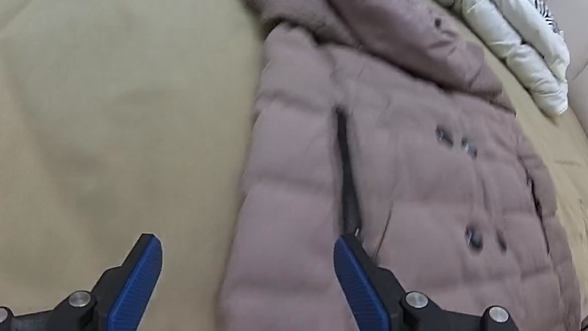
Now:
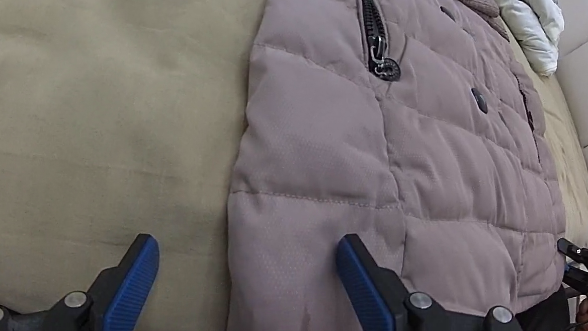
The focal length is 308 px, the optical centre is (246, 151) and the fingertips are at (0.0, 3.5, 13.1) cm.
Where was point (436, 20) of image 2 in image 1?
[427, 162]
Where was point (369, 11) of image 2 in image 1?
[349, 193]
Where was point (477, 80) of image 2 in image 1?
[473, 210]
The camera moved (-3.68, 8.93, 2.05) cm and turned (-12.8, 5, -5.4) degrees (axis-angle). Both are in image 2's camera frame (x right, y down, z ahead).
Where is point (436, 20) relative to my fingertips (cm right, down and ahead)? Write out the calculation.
Same point in image 1: (427, 162)
Lens distortion: too large to triangulate
Estimated depth: about 22.6 cm
Right of the camera: about 17.6 cm
Down from the camera: about -12.0 cm
Offset = (right, down, depth) - fingertips = (17.6, -12.0, 22.6) - (0.0, 3.5, 13.1) = (17.6, -15.5, 9.5) cm
Would the fingertips close on that exact spot? no
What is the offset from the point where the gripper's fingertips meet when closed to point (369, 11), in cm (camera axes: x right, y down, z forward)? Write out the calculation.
Same point in image 1: (349, 193)
Lens distortion: too large to triangulate
Estimated depth: about 19.2 cm
Right of the camera: about 8.9 cm
Down from the camera: about -10.0 cm
Offset = (right, down, depth) - fingertips = (8.9, -10.0, 19.2) - (0.0, 3.5, 13.1) = (8.9, -13.5, 6.1) cm
Would the fingertips close on that exact spot? no
